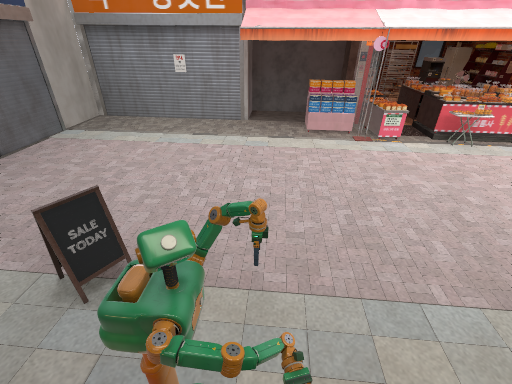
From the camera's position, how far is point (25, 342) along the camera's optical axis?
2.026 metres

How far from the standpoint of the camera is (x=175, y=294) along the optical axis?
0.888m

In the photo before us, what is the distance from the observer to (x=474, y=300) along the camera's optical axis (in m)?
2.394

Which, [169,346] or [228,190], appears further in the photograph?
[228,190]

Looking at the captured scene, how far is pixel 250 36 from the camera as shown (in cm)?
549.5

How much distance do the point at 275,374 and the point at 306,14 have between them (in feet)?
21.693

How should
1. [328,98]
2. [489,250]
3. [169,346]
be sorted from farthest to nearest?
[328,98]
[489,250]
[169,346]

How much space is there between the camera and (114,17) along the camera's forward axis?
21.284ft

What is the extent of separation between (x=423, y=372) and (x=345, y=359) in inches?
21.01

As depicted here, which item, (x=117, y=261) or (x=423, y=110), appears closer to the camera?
(x=117, y=261)

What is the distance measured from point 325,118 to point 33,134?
6.637 meters

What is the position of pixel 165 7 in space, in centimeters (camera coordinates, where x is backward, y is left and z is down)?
(-634.0, 216.7, -441.7)

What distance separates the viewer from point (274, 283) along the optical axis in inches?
99.93

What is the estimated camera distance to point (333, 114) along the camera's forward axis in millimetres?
6393

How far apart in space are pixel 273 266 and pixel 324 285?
52.9 centimetres

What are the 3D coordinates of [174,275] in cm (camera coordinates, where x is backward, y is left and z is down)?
(-89.4, 27.5, 28.2)

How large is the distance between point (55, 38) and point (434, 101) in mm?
9120

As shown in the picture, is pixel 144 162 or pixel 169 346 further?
pixel 144 162

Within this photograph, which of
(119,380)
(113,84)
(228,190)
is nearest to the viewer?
(119,380)

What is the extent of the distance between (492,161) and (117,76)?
29.863 feet

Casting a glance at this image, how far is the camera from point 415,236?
3.169 metres

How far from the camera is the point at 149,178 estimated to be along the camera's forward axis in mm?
4410

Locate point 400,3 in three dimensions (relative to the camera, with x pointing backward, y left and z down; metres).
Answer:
(-5.779, -3.153, -4.113)
